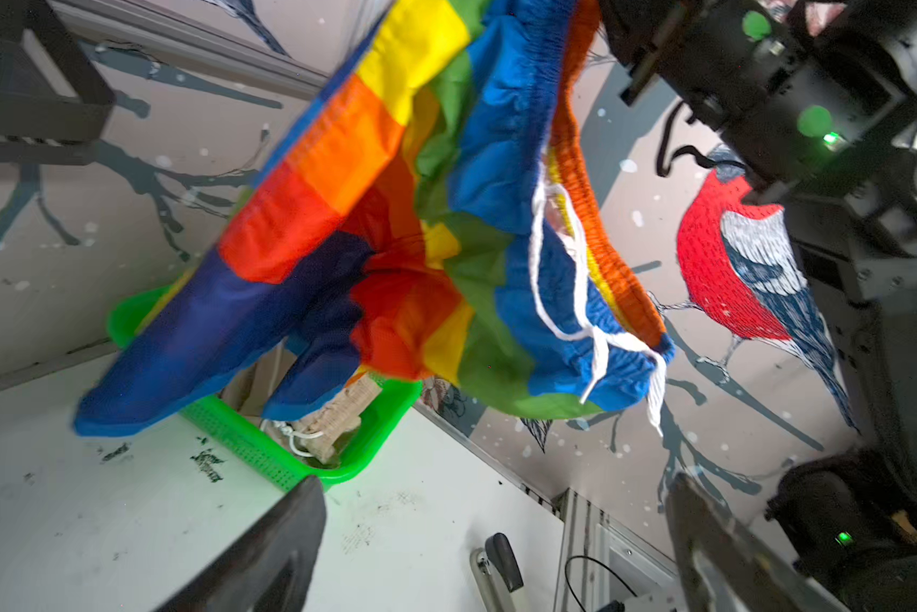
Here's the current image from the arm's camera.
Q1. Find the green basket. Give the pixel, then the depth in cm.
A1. <247, 430>, 41.5 centimeters

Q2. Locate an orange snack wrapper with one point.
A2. No orange snack wrapper in view, so I can't say.

